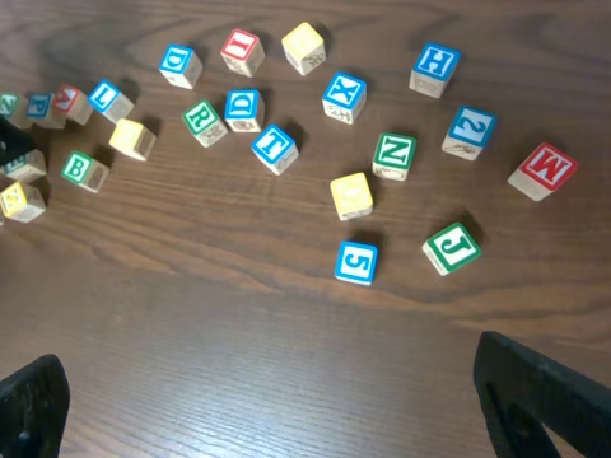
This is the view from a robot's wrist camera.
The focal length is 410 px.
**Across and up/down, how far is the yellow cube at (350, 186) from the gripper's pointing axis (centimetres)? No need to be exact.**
right by 8 centimetres / down by 4 centimetres

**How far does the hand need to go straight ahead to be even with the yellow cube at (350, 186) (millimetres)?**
around 262 millimetres

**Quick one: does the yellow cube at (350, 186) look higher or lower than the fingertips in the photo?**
higher

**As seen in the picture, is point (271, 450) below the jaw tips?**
yes

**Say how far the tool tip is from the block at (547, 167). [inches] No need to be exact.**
around 13 inches

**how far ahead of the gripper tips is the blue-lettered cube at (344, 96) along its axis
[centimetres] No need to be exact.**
around 31 centimetres

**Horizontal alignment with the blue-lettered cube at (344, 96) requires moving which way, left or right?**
right

